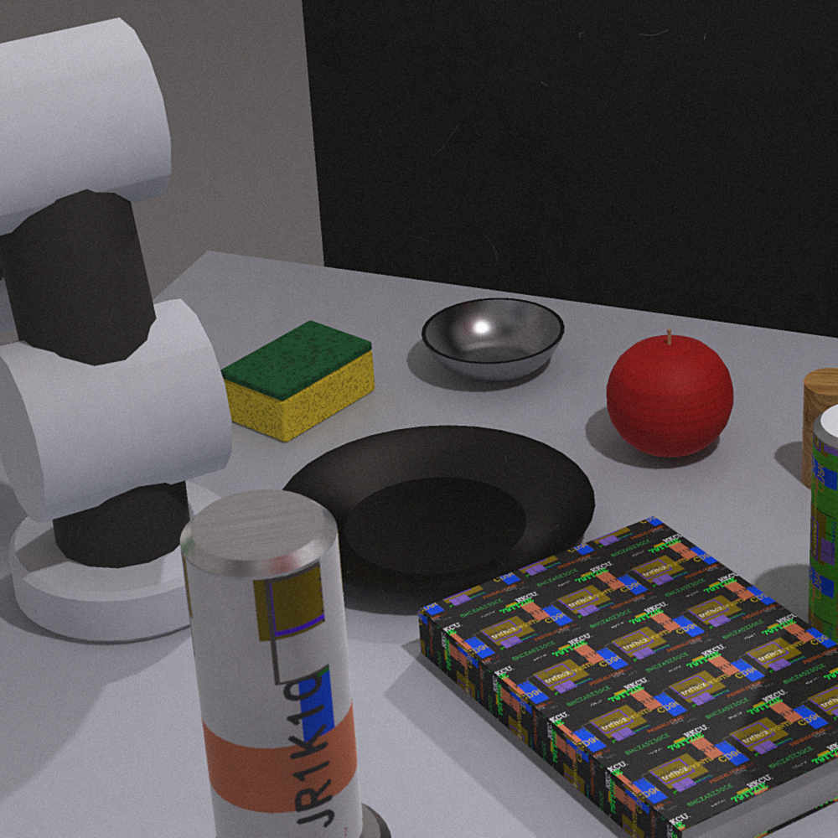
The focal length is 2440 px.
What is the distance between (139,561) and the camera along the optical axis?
141.7cm

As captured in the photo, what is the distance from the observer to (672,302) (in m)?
1.977

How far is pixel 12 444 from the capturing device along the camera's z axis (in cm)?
139.7

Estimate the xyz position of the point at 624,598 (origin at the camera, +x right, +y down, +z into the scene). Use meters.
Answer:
(0.115, 0.101, 1.369)

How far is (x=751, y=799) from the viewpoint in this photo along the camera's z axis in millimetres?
1214

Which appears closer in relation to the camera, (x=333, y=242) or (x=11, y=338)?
(x=333, y=242)

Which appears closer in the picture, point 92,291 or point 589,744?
point 589,744

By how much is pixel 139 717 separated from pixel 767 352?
1.816 feet

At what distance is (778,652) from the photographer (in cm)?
131.6

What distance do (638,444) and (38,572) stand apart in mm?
386

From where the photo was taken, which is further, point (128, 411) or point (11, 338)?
point (11, 338)

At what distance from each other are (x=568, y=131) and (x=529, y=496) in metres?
0.511

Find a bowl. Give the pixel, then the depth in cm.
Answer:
(493, 338), 170.1 cm

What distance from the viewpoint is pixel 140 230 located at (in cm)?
411.4

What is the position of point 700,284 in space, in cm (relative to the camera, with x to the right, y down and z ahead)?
(22.6, -10.8, 195.9)

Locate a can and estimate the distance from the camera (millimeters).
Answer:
[272,666], 815 millimeters

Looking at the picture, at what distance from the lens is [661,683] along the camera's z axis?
1.297 meters

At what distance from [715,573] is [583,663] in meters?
0.114

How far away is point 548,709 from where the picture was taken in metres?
1.283
